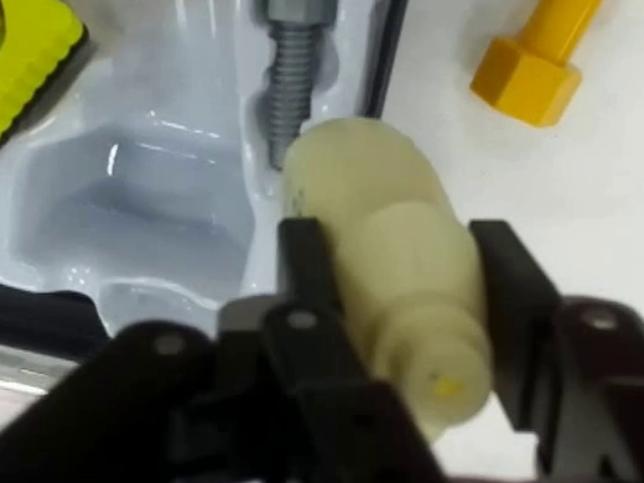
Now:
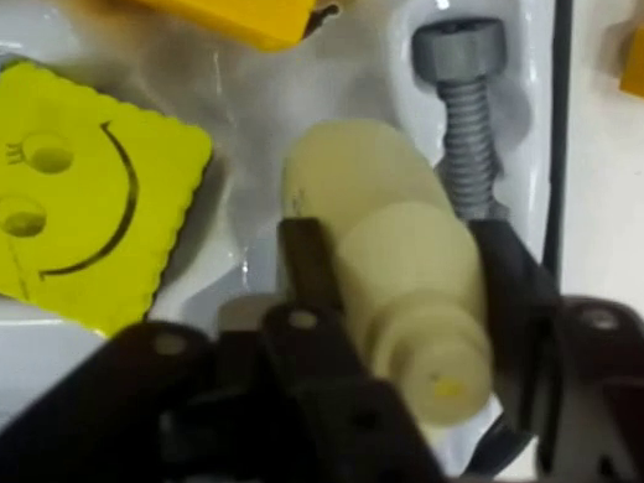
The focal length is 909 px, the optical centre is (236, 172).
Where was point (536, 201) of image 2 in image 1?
hidden
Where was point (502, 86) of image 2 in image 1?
[326, 38]
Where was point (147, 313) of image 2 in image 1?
out of view
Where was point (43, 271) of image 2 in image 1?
out of view
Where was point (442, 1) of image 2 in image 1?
out of view
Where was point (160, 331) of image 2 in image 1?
on the gripper
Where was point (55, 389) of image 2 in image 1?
on the gripper
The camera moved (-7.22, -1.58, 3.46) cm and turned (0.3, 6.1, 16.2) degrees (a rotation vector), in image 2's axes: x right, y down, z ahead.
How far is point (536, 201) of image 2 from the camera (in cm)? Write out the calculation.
In image 1: hidden, so can't triangulate
Depth: about 21.2 cm
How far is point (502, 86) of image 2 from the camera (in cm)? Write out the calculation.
In image 1: (326, 38)
Lens distortion: small
Without the rotation = (326, 38) rotated by (-0.3, -6.1, -16.2) degrees = (190, 37)
Disparity in x = 190 - 502 = -312 px
Pixels from centre = 190 - 236 = -46 px
Depth = (focal length * move right - pixels from centre * move ahead) / disparity = (909 * (-7.22) - (-46) * 3.46) / (-312) = (-6562.98 - (-159.16)) / (-312) = -6403.82 / (-312) = 20.5 cm
